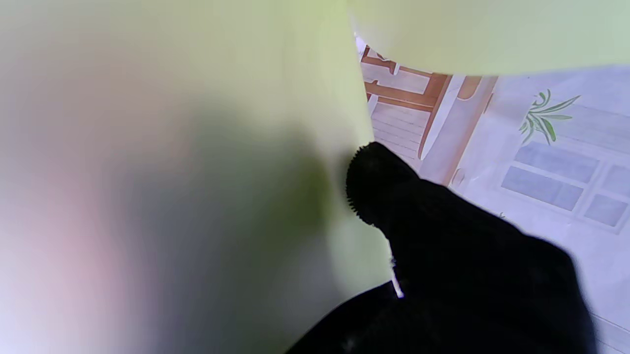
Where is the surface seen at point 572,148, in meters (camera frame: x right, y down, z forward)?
(0.384, -0.047, 0.385)

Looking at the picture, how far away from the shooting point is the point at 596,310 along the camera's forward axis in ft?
1.20

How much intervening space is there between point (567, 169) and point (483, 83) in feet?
0.58

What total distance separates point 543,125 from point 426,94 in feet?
0.57

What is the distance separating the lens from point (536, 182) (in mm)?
404

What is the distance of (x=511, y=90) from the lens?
1.376 feet

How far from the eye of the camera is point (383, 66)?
475 millimetres

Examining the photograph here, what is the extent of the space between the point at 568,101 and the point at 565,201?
0.15 meters

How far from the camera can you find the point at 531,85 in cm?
40.8

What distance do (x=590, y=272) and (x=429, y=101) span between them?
33.8 centimetres

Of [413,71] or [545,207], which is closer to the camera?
[545,207]

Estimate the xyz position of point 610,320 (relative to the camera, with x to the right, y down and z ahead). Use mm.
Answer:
(414, 193, 357)

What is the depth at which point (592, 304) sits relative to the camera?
366mm

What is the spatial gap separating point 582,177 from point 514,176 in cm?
8.0

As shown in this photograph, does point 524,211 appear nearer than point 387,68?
Yes

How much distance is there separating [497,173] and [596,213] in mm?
131

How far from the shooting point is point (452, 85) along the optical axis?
0.45 m

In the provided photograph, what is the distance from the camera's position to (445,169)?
0.46m

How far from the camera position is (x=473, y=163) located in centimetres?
44.1

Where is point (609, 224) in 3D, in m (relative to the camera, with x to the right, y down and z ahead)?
(0.417, 0.061, 0.363)
